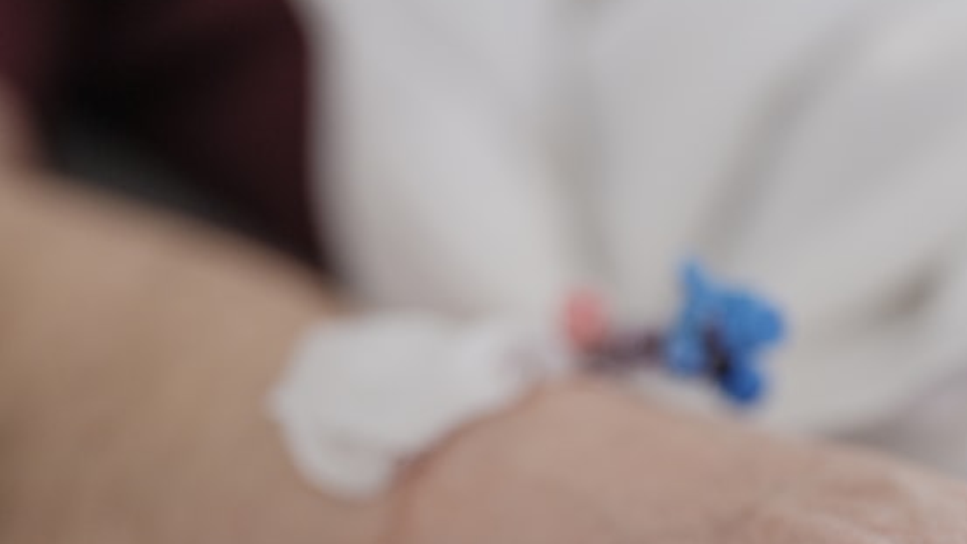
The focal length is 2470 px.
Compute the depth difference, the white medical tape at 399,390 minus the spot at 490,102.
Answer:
About -0.085 m
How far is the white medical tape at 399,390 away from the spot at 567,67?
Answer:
About 0.125 m
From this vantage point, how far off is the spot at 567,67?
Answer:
About 0.537 m
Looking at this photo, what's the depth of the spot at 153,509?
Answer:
About 0.460 m
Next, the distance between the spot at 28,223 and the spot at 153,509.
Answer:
About 0.077 m
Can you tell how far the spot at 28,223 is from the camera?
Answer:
About 0.495 m
